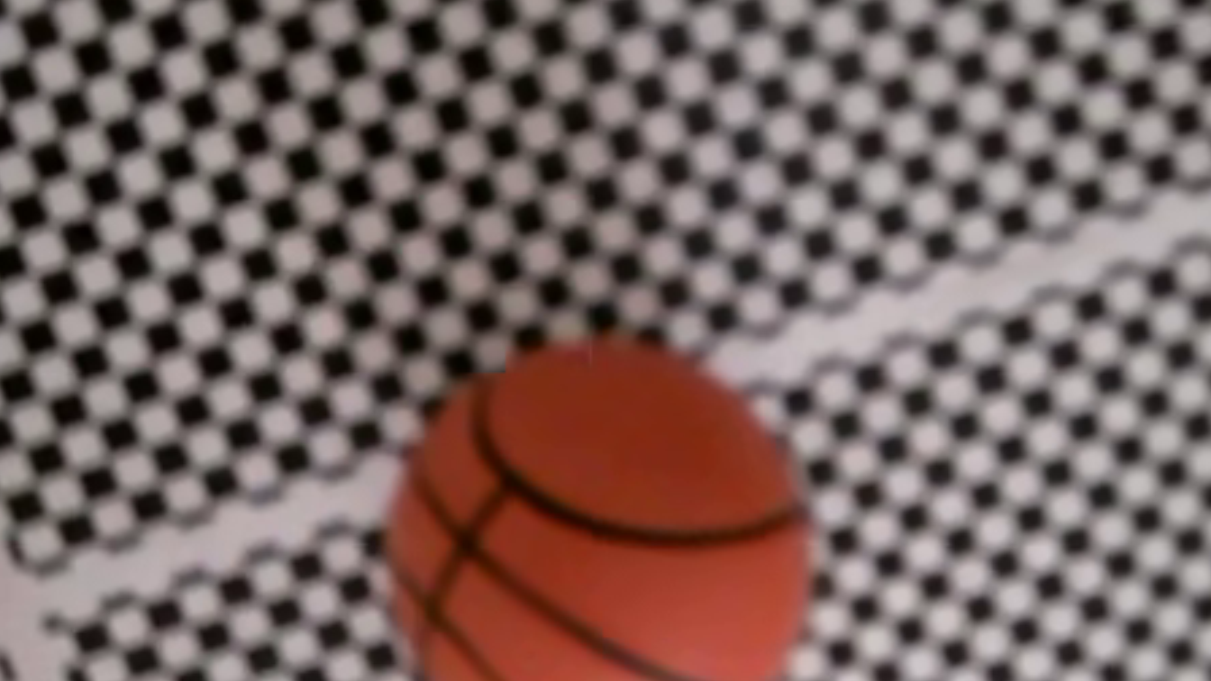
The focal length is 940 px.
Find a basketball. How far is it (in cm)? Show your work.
Position in the image: (601, 555)
Edges: (387, 553), (806, 553)
Apparent size = 806 − 387 = 419 px
Actual size ≈ 5.3 cm
Distance from the camera = focal length × actual size ÷ apparent size = 940 × 5.3 ÷ 419 = 11.9 cm
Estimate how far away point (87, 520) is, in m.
0.169
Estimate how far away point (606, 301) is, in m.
0.165
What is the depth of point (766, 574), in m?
0.114
